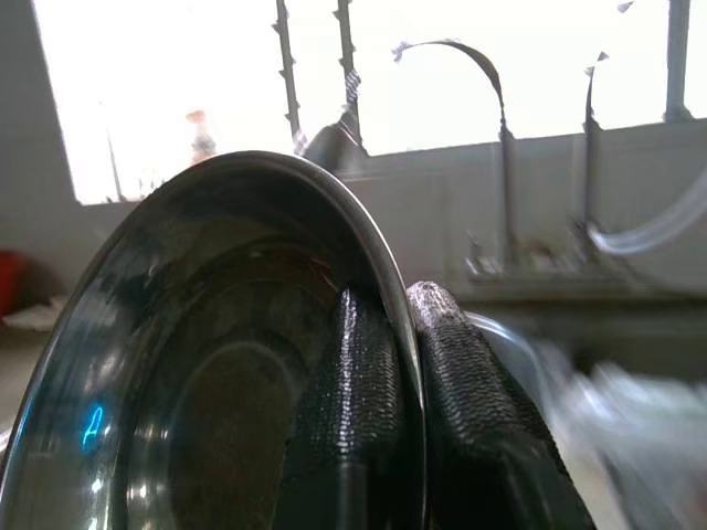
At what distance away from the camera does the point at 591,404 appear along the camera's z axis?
0.969 ft

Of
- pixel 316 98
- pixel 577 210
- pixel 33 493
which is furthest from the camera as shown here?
pixel 316 98

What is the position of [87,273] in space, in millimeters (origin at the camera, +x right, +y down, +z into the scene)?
(-99, 4, 166)

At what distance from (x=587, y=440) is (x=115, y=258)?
0.963 feet

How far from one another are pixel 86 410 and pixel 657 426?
0.288 meters

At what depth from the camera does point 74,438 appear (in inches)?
6.40

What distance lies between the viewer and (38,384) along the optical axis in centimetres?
16.1

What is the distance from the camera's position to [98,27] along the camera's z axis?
888 mm

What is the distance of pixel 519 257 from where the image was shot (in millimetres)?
522

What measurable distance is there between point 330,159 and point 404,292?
1.172 ft

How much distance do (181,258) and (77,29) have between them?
0.991m

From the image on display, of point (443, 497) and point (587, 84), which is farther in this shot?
point (587, 84)

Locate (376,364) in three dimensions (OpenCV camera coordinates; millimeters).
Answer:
(3, 15, 67)

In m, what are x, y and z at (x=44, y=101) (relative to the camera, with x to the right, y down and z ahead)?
(-0.611, -0.317, 0.887)

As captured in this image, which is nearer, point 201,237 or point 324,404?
point 324,404

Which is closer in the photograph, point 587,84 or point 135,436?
point 135,436

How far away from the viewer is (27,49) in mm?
882

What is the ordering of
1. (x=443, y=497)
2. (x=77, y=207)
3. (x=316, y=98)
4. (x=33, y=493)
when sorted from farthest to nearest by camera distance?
1. (x=77, y=207)
2. (x=316, y=98)
3. (x=33, y=493)
4. (x=443, y=497)

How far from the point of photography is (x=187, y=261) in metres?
0.168

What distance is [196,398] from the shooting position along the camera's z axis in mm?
166

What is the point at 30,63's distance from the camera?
88.5cm

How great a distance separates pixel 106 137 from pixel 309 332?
0.997 meters
